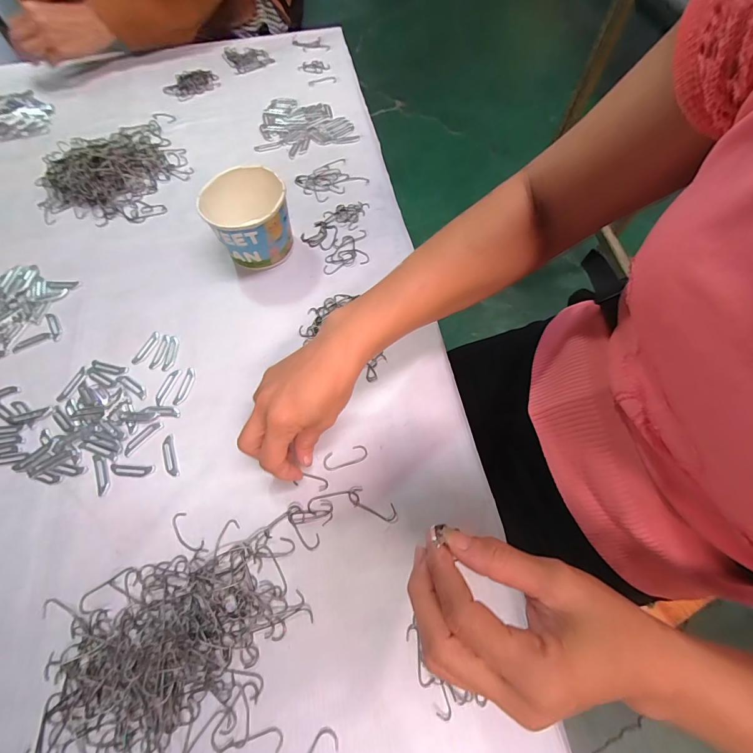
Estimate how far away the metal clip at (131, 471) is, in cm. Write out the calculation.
Edge pixels: (110, 468), (152, 471)
Real size ≈ 4.0 cm
Size in the image = √((152 - 110)² + (471 - 468)²) = 42 px
Focal length ≈ 360 px
Distance = focal length · real size / size in the image = 360 · 4.0 / 42 = 34.3 cm
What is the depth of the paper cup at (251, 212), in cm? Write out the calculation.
Edge pixels: (244, 166), (245, 269)
Real size ≈ 11.9 cm
Size in the image = √((245 - 244)² + (269 - 166)²) = 103 px
Distance = focal length · real size / size in the image = 360 · 11.9 / 103 = 41.6 cm
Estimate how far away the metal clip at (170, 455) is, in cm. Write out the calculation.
Edge pixels: (167, 436), (174, 477)
Real size ≈ 4.0 cm
Size in the image = √((174 - 167)² + (477 - 436)²) = 42 px
Distance = focal length · real size / size in the image = 360 · 4.0 / 42 = 34.3 cm
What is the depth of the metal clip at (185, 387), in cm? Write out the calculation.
Edge pixels: (193, 368), (175, 406)
Real size ≈ 4.3 cm
Size in the image = √((193 - 175)² + (406 - 368)²) = 42 px
Distance = focal length · real size / size in the image = 360 · 4.3 / 42 = 36.9 cm
